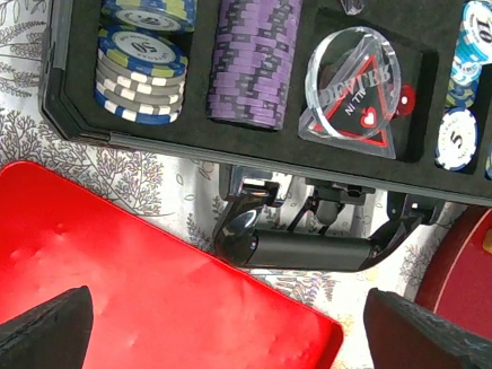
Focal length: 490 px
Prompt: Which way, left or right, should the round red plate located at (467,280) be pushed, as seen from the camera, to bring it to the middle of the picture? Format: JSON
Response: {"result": "left"}

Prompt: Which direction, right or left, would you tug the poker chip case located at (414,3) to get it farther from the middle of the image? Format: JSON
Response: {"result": "right"}

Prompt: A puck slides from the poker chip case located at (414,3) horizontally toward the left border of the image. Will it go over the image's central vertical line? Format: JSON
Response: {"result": "yes"}

